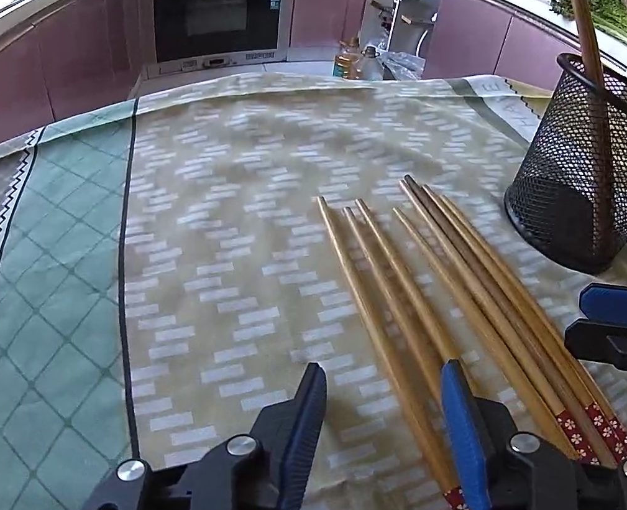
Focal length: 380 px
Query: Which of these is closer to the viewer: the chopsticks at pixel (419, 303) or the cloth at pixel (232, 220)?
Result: the chopsticks
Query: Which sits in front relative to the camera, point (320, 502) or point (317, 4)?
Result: point (320, 502)
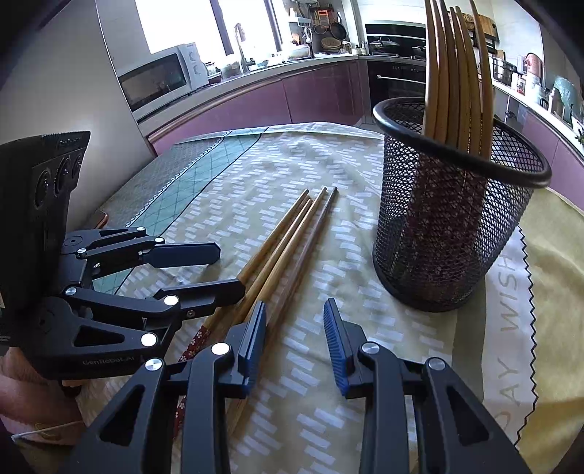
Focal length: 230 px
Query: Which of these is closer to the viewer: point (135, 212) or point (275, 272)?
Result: point (275, 272)
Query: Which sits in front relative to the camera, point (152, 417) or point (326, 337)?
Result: point (152, 417)
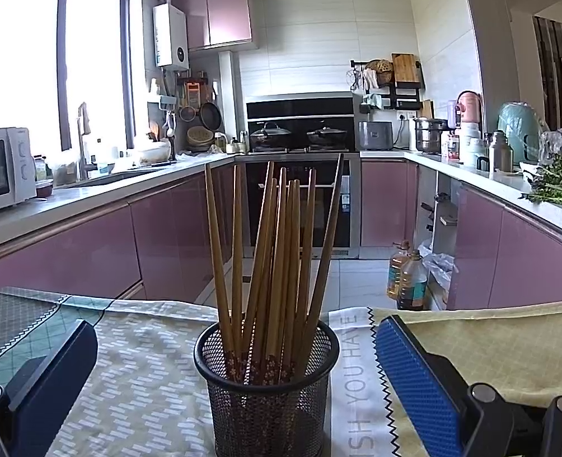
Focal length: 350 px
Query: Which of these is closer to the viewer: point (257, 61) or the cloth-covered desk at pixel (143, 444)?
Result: the cloth-covered desk at pixel (143, 444)
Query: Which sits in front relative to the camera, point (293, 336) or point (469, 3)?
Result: point (293, 336)
